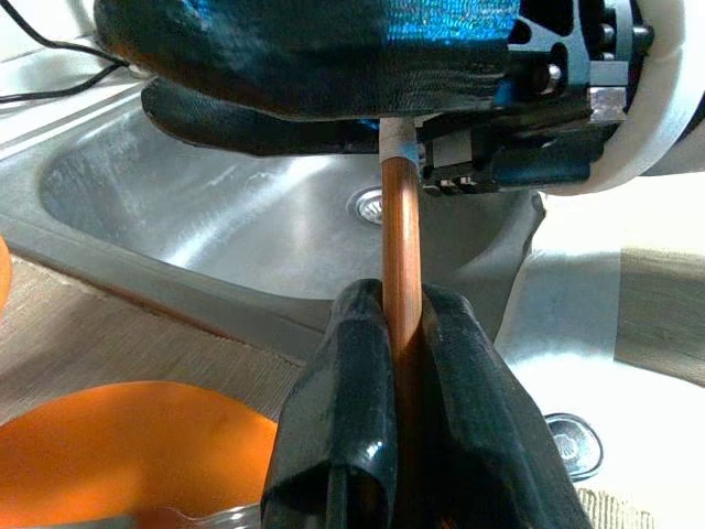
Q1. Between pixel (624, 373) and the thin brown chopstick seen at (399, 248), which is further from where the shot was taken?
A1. pixel (624, 373)

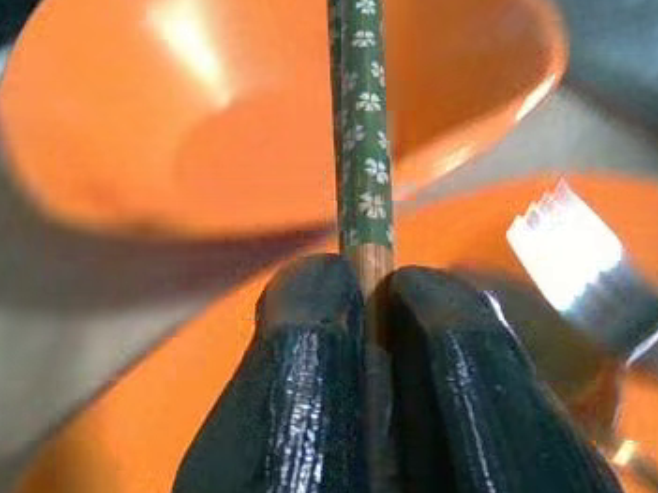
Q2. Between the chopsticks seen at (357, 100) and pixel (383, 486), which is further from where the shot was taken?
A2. the chopsticks seen at (357, 100)

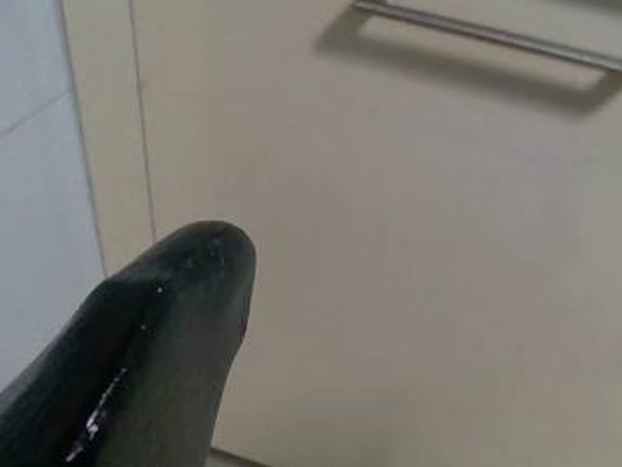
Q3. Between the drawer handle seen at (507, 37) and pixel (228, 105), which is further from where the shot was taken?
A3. pixel (228, 105)

